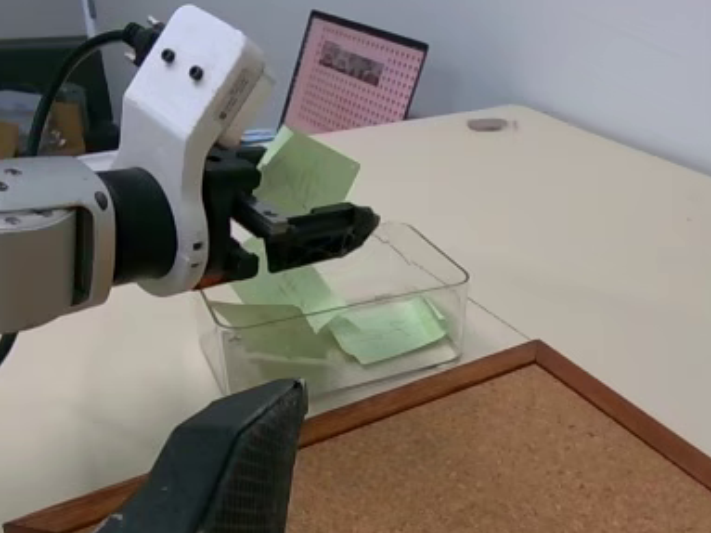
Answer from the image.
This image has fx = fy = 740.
Question: Depth-wise, how much farther is the spot at pixel (420,513) than the spot at pixel (188,429)? Roughly is fine. Answer in a sentence.
Answer: From the camera, the spot at pixel (420,513) is more distant than the spot at pixel (188,429) by 22 centimetres.

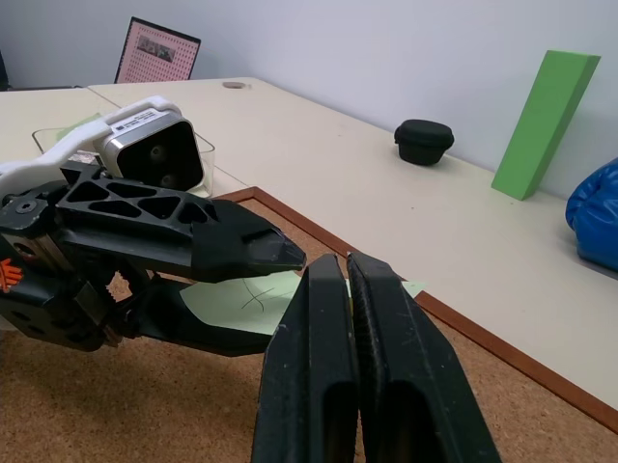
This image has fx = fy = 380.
Question: Depth-wise, how much farther is the spot at pixel (324,108) than the spot at pixel (593,406)? Roughly is fine. Answer in a sentence.
Answer: From the camera, the spot at pixel (324,108) is more distant than the spot at pixel (593,406) by 55 centimetres.

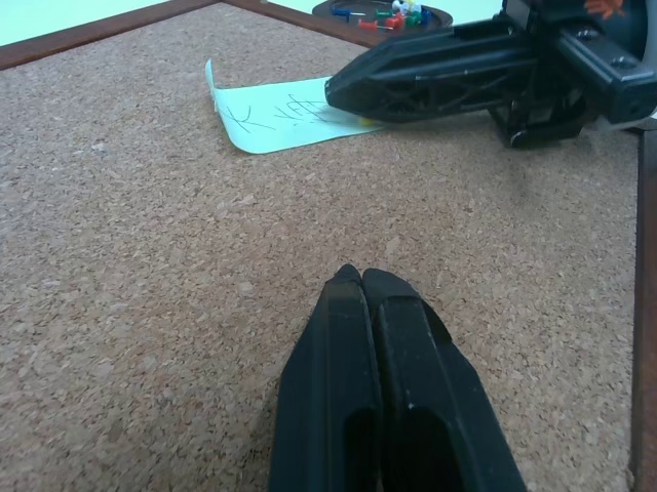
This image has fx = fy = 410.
Question: Depth-wise, how much farther is the spot at pixel (411,42) than the spot at pixel (380,301)? Roughly is fine. Answer in a sentence.
Answer: From the camera, the spot at pixel (411,42) is more distant than the spot at pixel (380,301) by 7 centimetres.

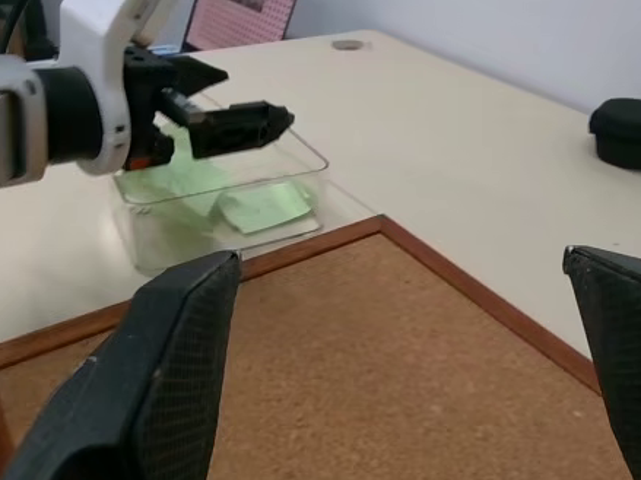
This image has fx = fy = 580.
Question: Depth-wise, how much farther is the spot at pixel (371,190) than the spot at pixel (289,436)? Roughly is fine. Answer in a sentence.
Answer: From the camera, the spot at pixel (371,190) is more distant than the spot at pixel (289,436) by 22 centimetres.

